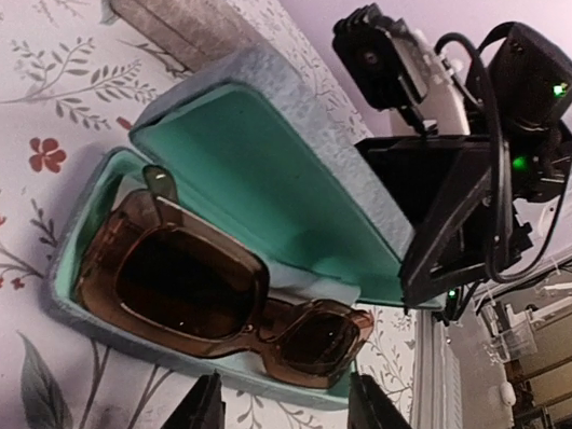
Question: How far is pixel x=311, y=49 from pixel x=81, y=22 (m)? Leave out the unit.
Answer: 0.465

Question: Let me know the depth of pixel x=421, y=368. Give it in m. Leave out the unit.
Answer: 0.310

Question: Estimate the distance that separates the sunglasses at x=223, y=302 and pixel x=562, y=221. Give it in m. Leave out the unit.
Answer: 0.746

